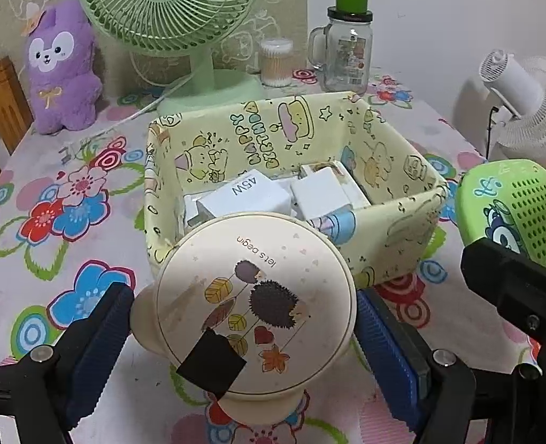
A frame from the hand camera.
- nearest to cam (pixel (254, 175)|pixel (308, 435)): pixel (308, 435)
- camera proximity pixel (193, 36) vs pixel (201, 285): pixel (201, 285)
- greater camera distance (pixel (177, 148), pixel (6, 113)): pixel (6, 113)
